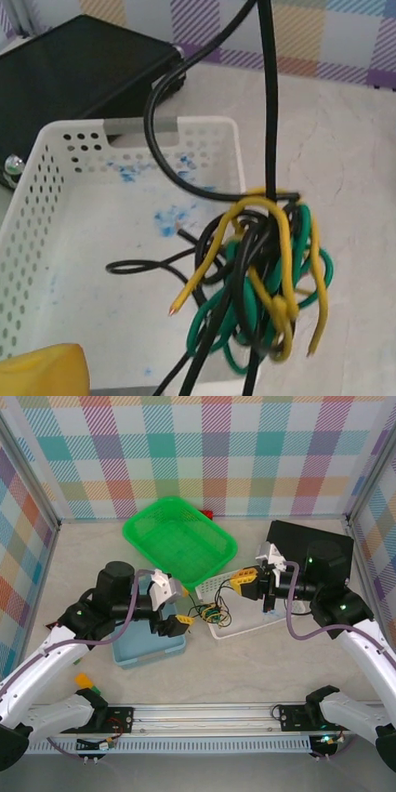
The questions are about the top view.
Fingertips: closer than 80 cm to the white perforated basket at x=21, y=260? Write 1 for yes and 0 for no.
1
